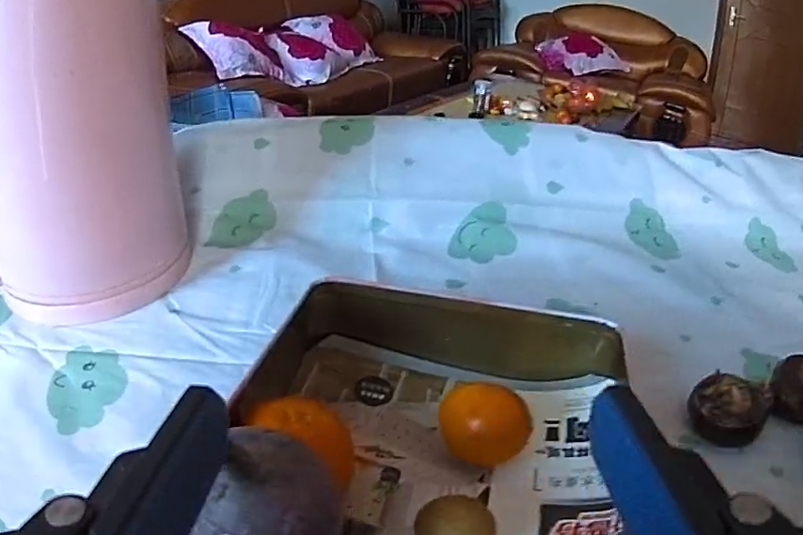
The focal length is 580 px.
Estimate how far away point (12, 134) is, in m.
0.256
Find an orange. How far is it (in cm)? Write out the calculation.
Pixel: (481, 420)
Endpoints: (438, 424), (531, 424)
Span in the image = 531 − 438 = 93 px
Physical span ≈ 3.8 cm
Depth = focal length × physical span ÷ span in the image = 580 × 3.8 ÷ 93 = 23.7 cm
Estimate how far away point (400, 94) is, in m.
2.915
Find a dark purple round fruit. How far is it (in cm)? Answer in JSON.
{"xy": [268, 527], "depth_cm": 13.5}
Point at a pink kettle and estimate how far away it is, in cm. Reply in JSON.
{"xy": [74, 204], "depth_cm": 28.3}
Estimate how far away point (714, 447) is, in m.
0.237
